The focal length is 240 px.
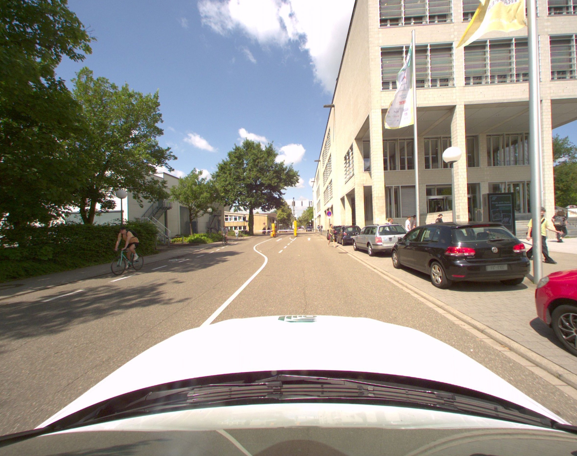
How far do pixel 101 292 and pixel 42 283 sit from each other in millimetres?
3131

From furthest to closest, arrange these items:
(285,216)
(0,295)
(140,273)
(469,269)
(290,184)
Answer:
(285,216), (290,184), (140,273), (0,295), (469,269)

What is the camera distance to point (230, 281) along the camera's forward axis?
668 centimetres

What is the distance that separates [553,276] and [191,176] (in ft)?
91.1

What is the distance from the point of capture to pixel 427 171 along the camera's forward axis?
67.6 ft

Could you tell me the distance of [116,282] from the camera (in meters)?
7.50

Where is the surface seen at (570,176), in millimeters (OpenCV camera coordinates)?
(53108, -9633, 43298)

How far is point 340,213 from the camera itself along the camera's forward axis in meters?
30.7

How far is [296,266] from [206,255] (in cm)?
721

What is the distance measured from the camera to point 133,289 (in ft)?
21.1

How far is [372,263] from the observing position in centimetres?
932

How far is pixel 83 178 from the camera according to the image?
1005cm

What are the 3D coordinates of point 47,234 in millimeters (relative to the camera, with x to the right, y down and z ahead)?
(-9409, 240, 9538)

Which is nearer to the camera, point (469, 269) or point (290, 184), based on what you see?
point (469, 269)

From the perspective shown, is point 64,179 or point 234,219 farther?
point 234,219

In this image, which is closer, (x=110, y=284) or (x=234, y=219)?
(x=110, y=284)

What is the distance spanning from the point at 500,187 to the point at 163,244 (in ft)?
106

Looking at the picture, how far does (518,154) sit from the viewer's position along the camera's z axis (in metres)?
20.8

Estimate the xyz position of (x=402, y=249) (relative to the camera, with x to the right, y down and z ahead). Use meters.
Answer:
(3.60, 0.68, 7.43)

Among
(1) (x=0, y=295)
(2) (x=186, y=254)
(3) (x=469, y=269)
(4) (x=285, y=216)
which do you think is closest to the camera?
(3) (x=469, y=269)

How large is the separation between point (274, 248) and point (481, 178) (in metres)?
19.0

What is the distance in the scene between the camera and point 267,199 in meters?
49.6

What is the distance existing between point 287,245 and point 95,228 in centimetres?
1195
